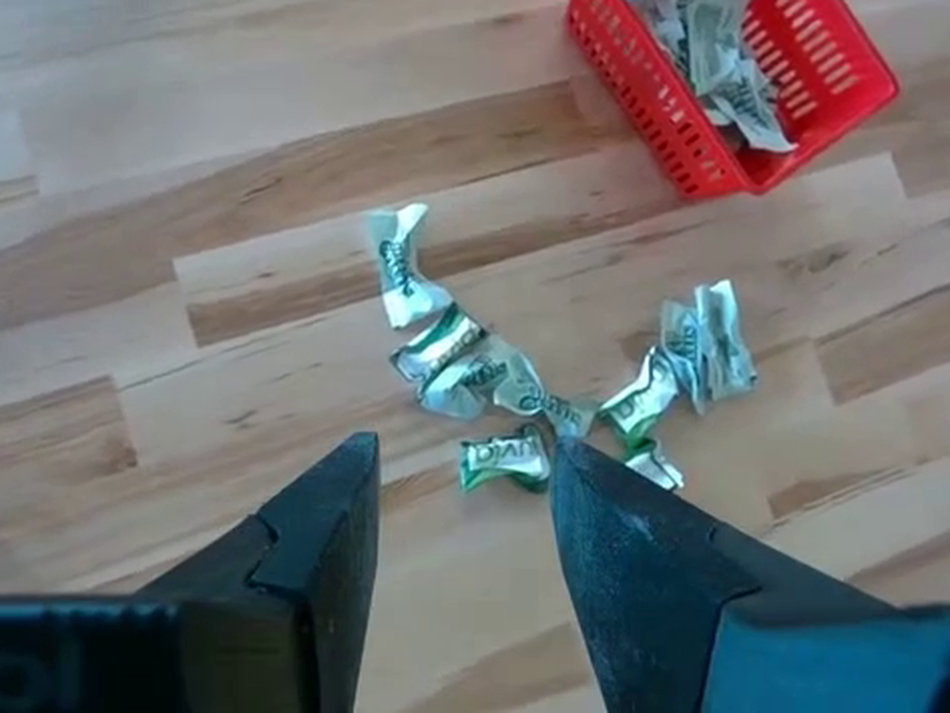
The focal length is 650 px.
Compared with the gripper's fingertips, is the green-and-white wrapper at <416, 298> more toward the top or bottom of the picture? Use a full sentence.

The green-and-white wrapper at <416, 298> is nearer the top of the picture than the gripper's fingertips.

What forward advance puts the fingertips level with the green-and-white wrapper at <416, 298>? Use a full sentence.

Looking down the gripper's axis, the fingertips are behind the green-and-white wrapper at <416, 298> by 215 mm.

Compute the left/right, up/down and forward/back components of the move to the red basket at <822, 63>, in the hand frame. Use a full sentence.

The arm brings its fingertips to the red basket at <822, 63> by translating the gripper 212 mm to the right, 87 mm up and 290 mm forward.

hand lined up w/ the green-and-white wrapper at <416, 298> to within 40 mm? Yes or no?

Yes.

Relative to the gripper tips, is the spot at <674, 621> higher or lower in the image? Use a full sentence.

In the image, the spot at <674, 621> appears lower than the gripper tips.

